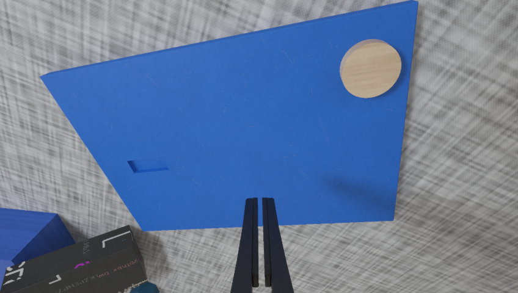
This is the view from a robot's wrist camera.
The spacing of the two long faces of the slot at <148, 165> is 11 millimetres.
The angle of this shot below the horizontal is 55°.
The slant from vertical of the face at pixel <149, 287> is 0°.
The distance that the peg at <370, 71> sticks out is 7 millimetres.
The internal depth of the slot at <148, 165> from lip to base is 3 millimetres.
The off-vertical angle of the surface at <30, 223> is 0°.
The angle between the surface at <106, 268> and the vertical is 55°.
